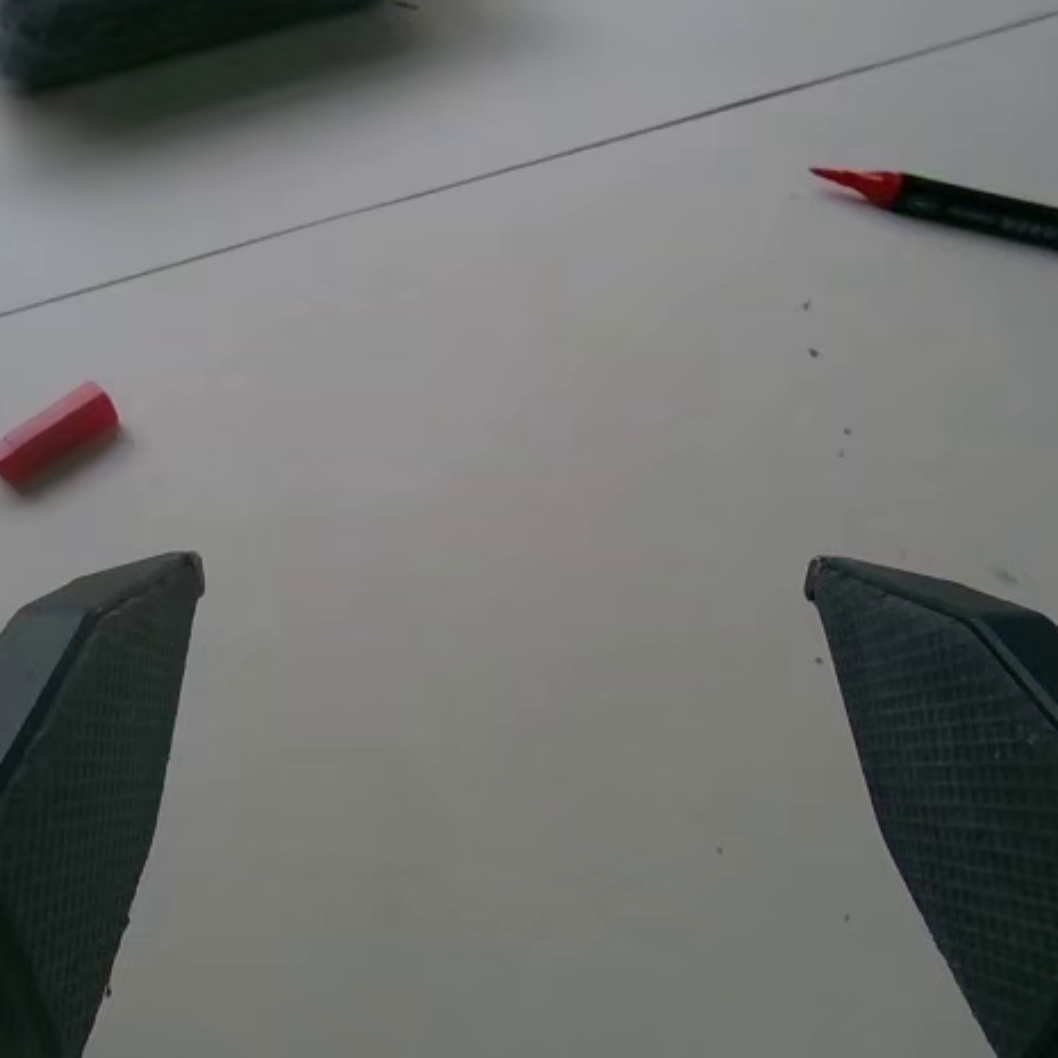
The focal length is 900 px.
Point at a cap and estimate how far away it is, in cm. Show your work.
Pixel: (53, 431)
Edges: (0, 475), (112, 401)
Size in the image = √((112 - 0)² + (475 - 401)²) = 134 px
Physical size ≈ 3.3 cm
Distance from the camera = focal length × physical size / size in the image = 900 × 3.3 / 134 = 22.2 cm
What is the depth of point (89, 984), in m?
0.070
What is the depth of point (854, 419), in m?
0.235
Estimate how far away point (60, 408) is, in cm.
22.7
